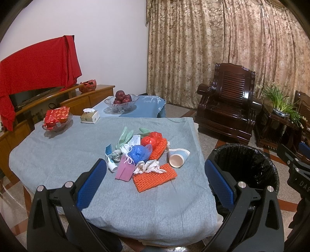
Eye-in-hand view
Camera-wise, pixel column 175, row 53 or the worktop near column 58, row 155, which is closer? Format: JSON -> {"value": "worktop near column 58, row 155"}
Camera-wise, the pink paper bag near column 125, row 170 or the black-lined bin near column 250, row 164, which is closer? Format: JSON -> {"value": "pink paper bag"}
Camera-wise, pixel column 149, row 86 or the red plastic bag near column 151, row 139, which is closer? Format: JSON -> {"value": "red plastic bag near column 151, row 139"}
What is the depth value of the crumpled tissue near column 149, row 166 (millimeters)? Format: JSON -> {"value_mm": 370}
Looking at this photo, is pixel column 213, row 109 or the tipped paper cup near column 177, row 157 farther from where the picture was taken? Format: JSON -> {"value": "pixel column 213, row 109"}
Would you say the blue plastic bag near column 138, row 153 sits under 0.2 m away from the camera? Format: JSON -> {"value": false}
